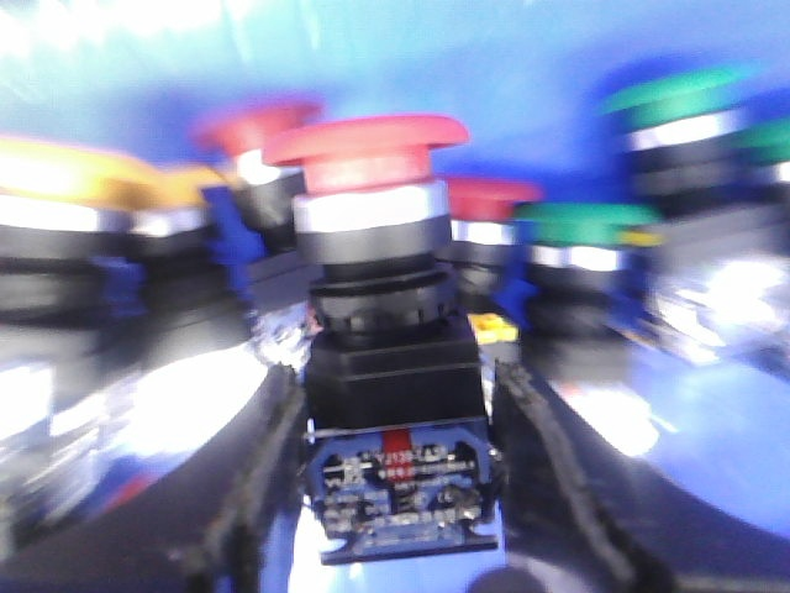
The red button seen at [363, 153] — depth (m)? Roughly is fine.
0.10 metres or so.
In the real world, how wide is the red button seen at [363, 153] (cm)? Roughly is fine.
Looks like 1 centimetre.
